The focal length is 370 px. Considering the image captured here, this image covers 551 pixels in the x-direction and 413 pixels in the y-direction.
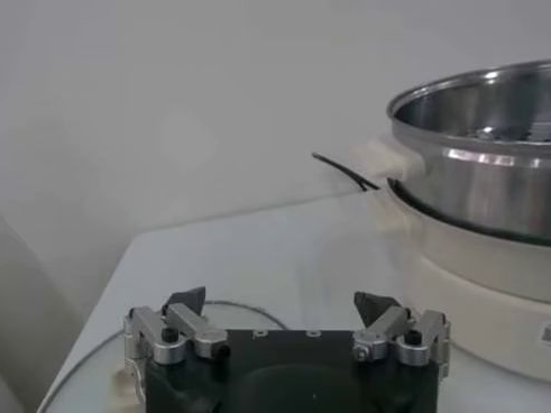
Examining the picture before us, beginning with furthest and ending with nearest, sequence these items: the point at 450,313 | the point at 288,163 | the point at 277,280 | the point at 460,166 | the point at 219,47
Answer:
the point at 288,163, the point at 219,47, the point at 277,280, the point at 450,313, the point at 460,166

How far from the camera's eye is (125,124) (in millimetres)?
625

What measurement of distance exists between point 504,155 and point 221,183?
496mm

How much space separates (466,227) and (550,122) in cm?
24.9

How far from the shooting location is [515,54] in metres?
0.626

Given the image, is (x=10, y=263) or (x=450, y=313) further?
(x=10, y=263)

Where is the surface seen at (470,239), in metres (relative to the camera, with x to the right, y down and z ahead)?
(0.160, 0.027, 0.307)

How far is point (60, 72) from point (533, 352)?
71.2cm

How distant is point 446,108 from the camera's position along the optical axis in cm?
44.7

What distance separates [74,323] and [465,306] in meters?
0.782

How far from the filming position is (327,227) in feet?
2.040

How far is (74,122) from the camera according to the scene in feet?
2.022

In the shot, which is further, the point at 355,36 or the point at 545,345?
the point at 355,36

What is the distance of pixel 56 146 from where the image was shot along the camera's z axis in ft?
2.065

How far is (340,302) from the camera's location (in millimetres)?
460

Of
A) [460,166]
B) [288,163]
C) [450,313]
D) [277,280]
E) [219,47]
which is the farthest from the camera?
[288,163]

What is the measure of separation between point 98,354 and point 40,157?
38.8cm

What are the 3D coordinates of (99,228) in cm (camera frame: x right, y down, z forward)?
(-34.2, 4.2, 70.2)

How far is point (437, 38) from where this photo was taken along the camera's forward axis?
0.610 m

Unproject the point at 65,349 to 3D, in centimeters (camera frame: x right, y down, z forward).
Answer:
(-48.2, 32.8, 82.1)

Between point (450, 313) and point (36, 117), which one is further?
point (36, 117)

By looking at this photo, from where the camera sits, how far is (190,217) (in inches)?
27.91

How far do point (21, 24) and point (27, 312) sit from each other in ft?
1.886
